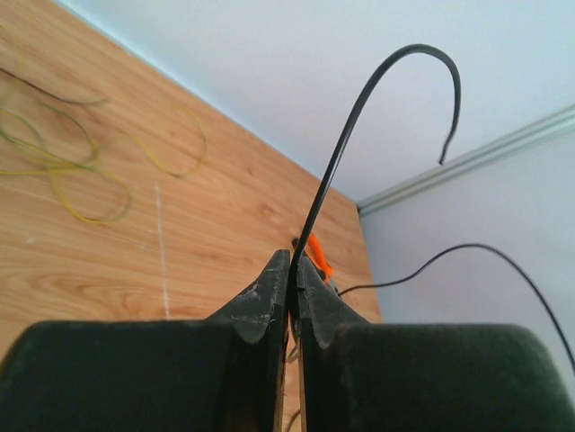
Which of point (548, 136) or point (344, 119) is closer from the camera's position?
point (344, 119)

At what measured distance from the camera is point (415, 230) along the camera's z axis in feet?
2.831

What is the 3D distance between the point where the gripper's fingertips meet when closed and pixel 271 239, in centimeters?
42.0

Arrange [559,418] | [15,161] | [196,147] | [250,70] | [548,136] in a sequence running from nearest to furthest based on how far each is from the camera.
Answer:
[559,418] → [15,161] → [196,147] → [250,70] → [548,136]

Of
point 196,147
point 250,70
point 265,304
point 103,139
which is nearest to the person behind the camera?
point 265,304

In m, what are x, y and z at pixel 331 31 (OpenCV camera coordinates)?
(0.057, -0.275, 0.510)

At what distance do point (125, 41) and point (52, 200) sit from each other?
0.925ft

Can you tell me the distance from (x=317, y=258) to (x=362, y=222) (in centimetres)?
36.2

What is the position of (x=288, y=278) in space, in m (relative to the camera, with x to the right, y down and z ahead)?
(-0.001, 0.021, 0.124)

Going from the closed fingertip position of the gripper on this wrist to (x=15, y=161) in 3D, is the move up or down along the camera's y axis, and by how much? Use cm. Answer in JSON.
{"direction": "up", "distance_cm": 6.9}

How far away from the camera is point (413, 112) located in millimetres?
683

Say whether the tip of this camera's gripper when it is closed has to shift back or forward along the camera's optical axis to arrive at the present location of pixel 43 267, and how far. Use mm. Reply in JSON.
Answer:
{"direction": "forward", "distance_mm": 143}

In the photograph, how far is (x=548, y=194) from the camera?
28.16 inches

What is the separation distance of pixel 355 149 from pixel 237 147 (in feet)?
0.951

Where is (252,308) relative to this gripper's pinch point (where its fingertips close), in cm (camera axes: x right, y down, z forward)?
(-0.9, 0.4, -6.0)

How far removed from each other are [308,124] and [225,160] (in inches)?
8.18

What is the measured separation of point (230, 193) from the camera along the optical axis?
0.528 meters

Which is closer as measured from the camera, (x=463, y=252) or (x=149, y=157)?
(x=149, y=157)

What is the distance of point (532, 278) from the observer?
68.4cm

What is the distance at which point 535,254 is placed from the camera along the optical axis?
69.5 cm

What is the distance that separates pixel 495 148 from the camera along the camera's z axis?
79.5 cm

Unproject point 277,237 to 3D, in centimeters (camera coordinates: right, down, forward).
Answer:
(-2.6, 3.0, 58.2)

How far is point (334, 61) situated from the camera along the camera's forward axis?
55.7 cm

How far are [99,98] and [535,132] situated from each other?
833mm

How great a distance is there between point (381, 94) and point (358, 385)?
66.4 cm

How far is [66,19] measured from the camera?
40.6cm
